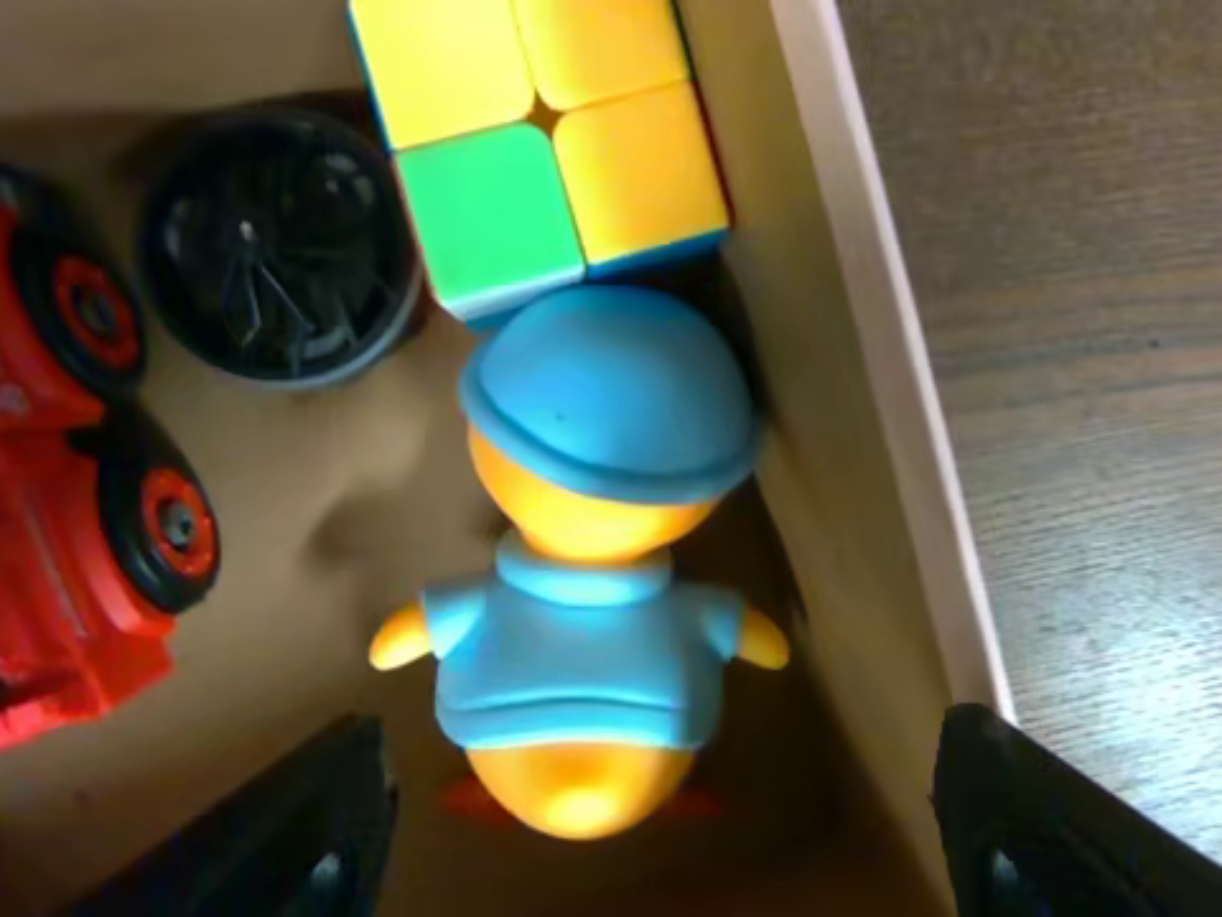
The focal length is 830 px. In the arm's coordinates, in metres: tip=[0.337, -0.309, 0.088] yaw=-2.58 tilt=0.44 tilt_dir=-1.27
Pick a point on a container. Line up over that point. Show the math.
Container: at (879, 383)
Where the gripper would land: (631, 638)
Gap right in the picture ≈ 0.025 m
Gap up in the picture ≈ 0.043 m
Picture right, in the arm's axes = (cos(yaw), sin(yaw)) = (cos(-2.58), sin(-2.58)) = (-0.846, -0.533)
Picture up, in the arm's axes = (-sin(yaw), cos(yaw)) = (0.533, -0.846)
Move = gap right * picture right + gap up * picture up = 0.025 * (-0.846, -0.533) + 0.043 * (0.533, -0.846) = (0.002, -0.050) m
New position = tip + move = (0.337, -0.309) + (0.002, -0.050) = (0.339, -0.359) m
Length of the move = sqrt(0.002^2 + (-0.050)^2) = 0.050 m
Lined up already (within 0.02 m)? 0.050 >= 0.02, so no
